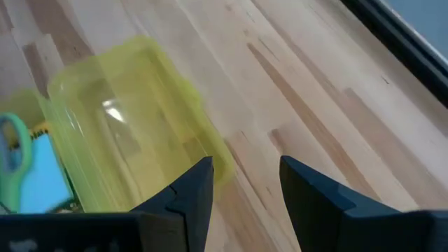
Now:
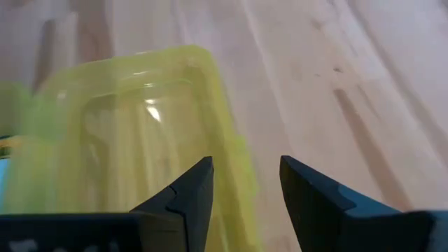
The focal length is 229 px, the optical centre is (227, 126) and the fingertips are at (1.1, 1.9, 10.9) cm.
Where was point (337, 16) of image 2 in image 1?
[239, 0]
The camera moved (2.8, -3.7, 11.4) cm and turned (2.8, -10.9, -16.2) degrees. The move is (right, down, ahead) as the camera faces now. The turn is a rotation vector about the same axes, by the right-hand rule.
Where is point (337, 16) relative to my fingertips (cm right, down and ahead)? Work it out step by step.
Same point in image 1: (239, 0)
Lens distortion: small
Without the rotation = (239, 0) rotated by (-2.8, 10.9, 16.2) degrees = (317, 24)
Disparity in x = 317 − 337 = -20 px
Pixels from centre = 317 − 227 = 90 px
Depth = (focal length × move right − pixels from centre × move ahead) / disparity = (229 × 2.8 − 90 × 11.4) / (-20) = (641.2 − 1026) / (-20) = -384.8 / (-20) = 19.2 cm
Right of the camera ≈ 9.4 cm
Down from the camera ≈ -9.4 cm
From the fingertips = (right, down, depth) − fingertips = (9.4, -9.4, 19.2) − (1.1, 1.9, 10.9) = (8.3, -11.3, 8.3) cm
Between the fingers? no
